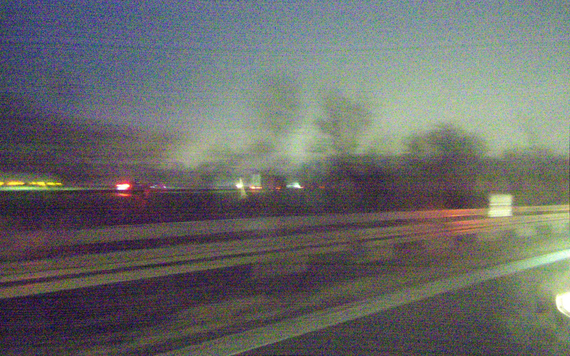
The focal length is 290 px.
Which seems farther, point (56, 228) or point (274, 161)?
point (274, 161)

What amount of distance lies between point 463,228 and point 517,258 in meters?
1.04

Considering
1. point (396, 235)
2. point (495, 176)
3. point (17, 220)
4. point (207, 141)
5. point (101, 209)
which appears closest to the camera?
point (396, 235)

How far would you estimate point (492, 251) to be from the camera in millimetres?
5985

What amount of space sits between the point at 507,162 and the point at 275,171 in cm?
1970

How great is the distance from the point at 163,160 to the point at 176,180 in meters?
1.51

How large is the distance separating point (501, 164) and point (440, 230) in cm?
1853

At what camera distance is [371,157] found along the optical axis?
14.7 meters

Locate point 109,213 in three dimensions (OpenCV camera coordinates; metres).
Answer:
(-5.25, 0.93, 8.62)

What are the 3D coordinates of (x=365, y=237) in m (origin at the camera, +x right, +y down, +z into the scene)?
(1.29, 0.91, 4.79)

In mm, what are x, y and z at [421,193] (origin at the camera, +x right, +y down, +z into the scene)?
(6908, 642, 15003)

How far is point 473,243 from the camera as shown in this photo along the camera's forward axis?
6852 millimetres

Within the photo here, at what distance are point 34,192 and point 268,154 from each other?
627 centimetres

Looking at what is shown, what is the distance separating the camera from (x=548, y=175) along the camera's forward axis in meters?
21.1

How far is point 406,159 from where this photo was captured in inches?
556

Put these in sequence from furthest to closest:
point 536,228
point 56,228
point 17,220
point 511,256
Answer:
1. point 536,228
2. point 56,228
3. point 17,220
4. point 511,256

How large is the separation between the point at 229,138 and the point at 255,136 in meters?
5.88

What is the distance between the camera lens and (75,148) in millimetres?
5640

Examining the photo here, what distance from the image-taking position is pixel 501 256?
5.88 meters

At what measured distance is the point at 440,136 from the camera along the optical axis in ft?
82.9

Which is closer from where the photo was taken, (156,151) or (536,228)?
(156,151)

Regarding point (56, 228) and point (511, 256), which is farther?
point (56, 228)

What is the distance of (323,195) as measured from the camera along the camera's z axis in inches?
463
